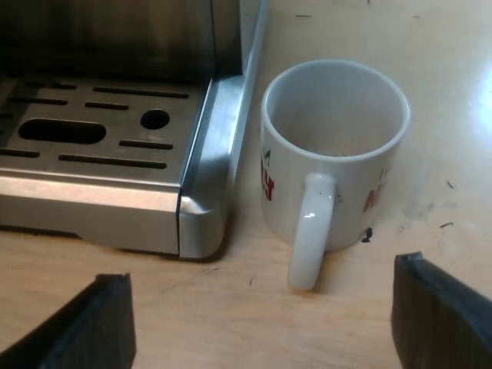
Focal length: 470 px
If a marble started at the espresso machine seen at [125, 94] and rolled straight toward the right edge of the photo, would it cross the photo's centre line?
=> Yes.
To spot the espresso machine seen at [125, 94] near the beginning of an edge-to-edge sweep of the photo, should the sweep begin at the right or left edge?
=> Left.
